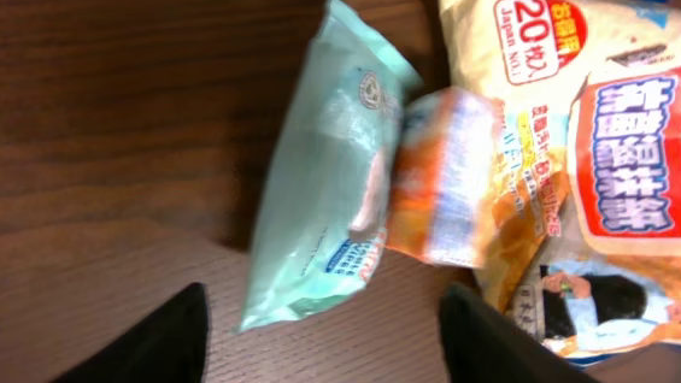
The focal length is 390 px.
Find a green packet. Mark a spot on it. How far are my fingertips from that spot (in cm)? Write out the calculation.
Where the fingertips would meet: pixel (316, 305), depth ≈ 9.5 cm
Green packet: pixel (320, 231), depth ≈ 14.9 cm
Forward = object depth - fingertip depth = 14.9 - 9.5 = 5.4 cm
Right of the fingertips ≈ 0.1 cm
Down from the fingertips ≈ -0.9 cm
Straight-line distance = sqrt(forward^2 + right^2 + down^2) = sqrt(5.4^2 + 0.1^2 + (-0.9)^2) = 5.5 cm
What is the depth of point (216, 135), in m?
0.180
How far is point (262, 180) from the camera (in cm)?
18.6
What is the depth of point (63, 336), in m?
0.161
